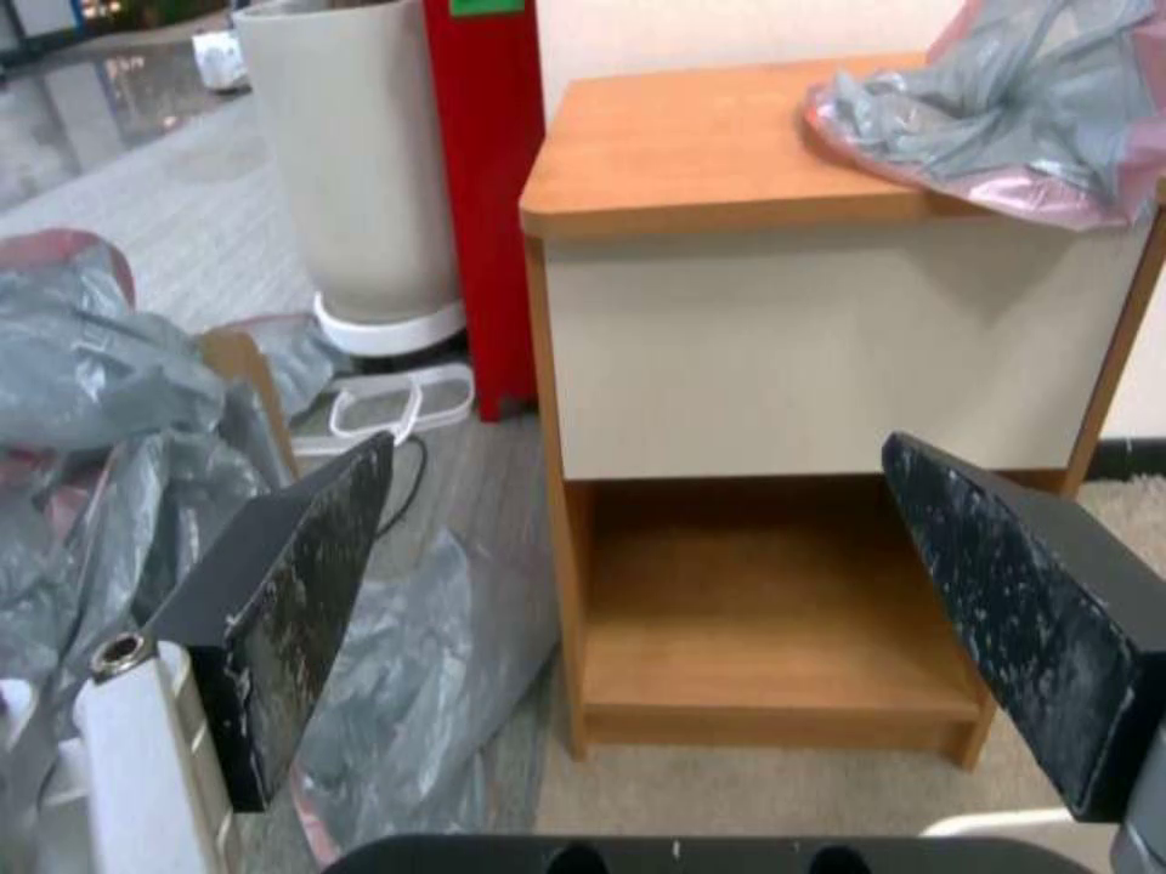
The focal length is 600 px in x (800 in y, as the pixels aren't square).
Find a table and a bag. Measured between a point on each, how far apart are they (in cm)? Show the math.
Table: pixel (728, 352), depth ≈ 39.7 cm
Bag: pixel (1008, 111), depth ≈ 35.5 cm
Difference in the image plane ≈ 19.3 cm
Depth difference = 39.7 − 35.5 = 4.2 cm
Total distance = √(difference in the image plane² + depth difference²) = √(19.3² + 4.2²) = 19.8 cm
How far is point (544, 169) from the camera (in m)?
0.41
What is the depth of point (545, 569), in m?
0.67
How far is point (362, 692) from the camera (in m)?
0.56
